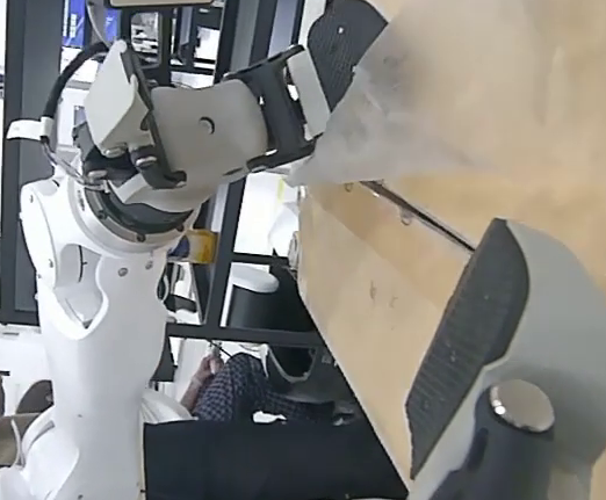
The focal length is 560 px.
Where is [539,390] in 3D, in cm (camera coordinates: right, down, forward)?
(3.1, 1.9, 8.2)

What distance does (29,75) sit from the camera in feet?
2.30

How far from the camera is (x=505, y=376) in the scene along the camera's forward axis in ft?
0.28

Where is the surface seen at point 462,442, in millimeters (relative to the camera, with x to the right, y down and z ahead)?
(20, 26, 80)

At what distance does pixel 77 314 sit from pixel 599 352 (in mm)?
351

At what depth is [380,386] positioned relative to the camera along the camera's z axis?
0.954ft

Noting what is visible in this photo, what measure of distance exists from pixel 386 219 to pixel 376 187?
2.0 centimetres

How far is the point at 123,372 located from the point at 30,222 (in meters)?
0.13

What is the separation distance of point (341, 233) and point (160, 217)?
106 mm

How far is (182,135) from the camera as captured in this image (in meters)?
0.24

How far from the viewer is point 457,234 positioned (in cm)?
21.6

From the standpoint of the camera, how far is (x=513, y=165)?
0.19m

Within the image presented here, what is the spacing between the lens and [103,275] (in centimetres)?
35.1

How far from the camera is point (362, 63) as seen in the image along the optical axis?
236mm

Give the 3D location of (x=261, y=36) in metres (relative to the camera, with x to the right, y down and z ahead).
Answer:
(-0.057, -0.280, 0.745)

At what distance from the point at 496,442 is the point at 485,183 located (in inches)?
5.55

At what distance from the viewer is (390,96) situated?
23.7 cm

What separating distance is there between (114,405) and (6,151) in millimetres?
444
